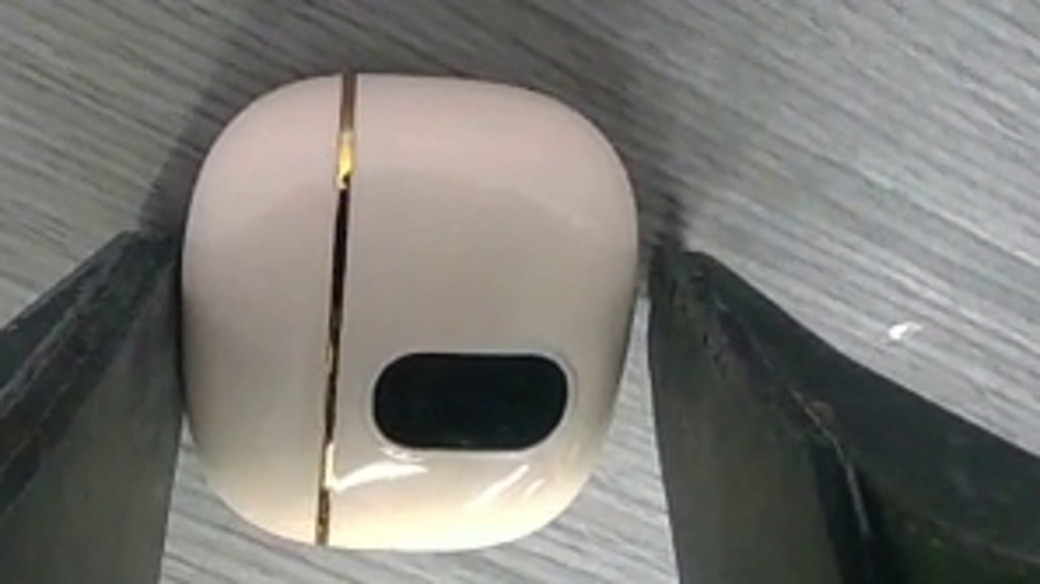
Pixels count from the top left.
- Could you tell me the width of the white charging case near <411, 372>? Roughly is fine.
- 4 centimetres
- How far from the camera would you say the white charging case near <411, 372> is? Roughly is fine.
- 13 centimetres
